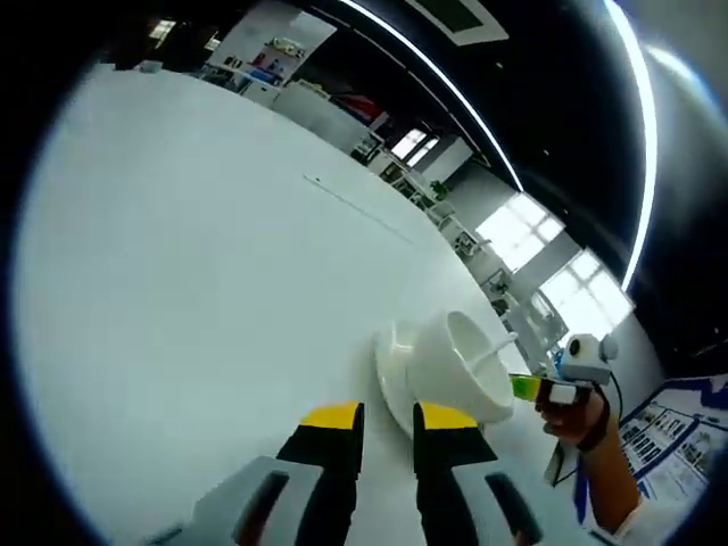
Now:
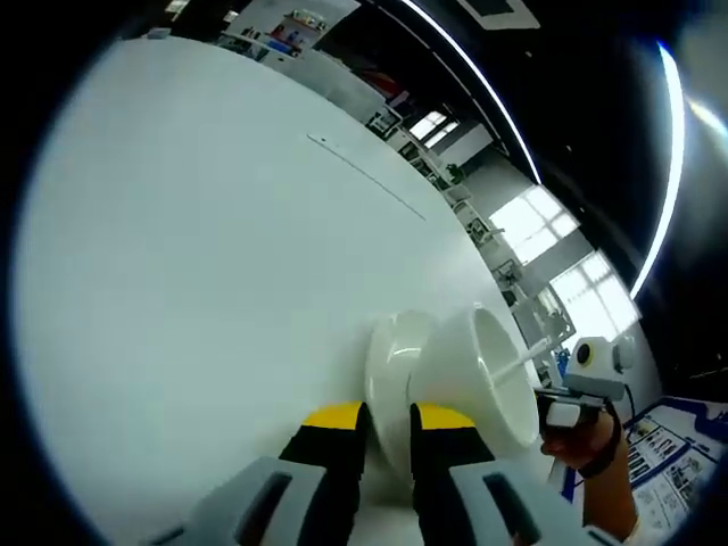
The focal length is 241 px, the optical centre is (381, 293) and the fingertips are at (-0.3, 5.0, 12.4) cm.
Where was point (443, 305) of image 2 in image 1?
[434, 315]
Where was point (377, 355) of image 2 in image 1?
[381, 359]
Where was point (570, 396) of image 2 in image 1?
[565, 381]
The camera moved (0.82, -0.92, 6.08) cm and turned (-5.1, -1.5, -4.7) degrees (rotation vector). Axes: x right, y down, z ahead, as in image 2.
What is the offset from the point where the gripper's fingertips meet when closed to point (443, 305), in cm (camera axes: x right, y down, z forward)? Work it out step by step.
In image 1: (434, 315)
Lens distortion: small
Corrected for the turn = (434, 315) rotated by (5.1, 1.5, 4.7) degrees = (439, 298)
Disparity in y = 298 - 305 = -7 px, too small to triangulate
Depth ≈ 29.6 cm
Right of the camera = (x - centre x) · depth / focal length = (443 - 381) · 29.6 / 241 = 7.6 cm
Down from the camera = (y - centre y) · depth / focal length = (305 - 293) · 29.6 / 241 = 1.5 cm
From the fingertips = (right, down, depth) - fingertips = (7.6, 1.5, 29.6) - (-0.3, 5.0, 12.4) = (7.9, -3.5, 17.2) cm
If I closed now, would that point be between the fingertips? no
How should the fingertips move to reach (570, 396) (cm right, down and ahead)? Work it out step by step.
In image 1: (565, 381)
Lens distortion: too large to triangulate
Depth ≈ 16.9 cm
Right of the camera ≈ 19.0 cm
Down from the camera ≈ 10.3 cm
From the fingertips = (right, down, depth) - fingertips = (19.0, 10.3, 16.9) - (-0.3, 5.0, 12.4) = (19.3, 5.3, 4.5) cm
If I closed now, would that point be between the fingertips? no
